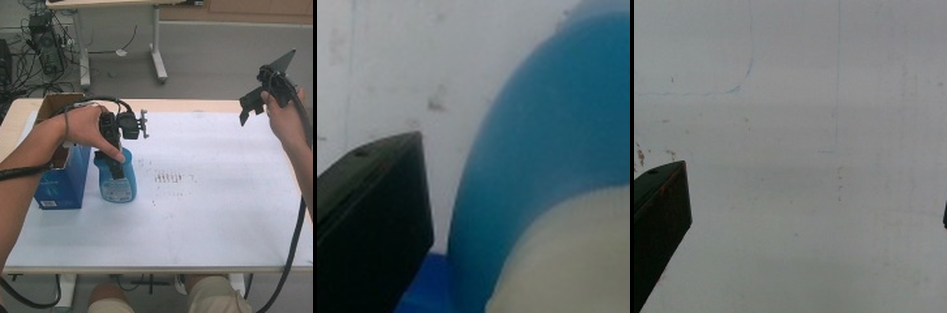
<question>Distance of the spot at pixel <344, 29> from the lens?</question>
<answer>Roughly 9.5in</answer>
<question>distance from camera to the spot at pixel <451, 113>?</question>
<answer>Roughly 9.6in</answer>
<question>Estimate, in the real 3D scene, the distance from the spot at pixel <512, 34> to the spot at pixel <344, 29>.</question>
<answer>Roughly 2.9in</answer>
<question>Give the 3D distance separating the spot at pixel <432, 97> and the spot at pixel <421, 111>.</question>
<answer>Roughly 0.3in</answer>
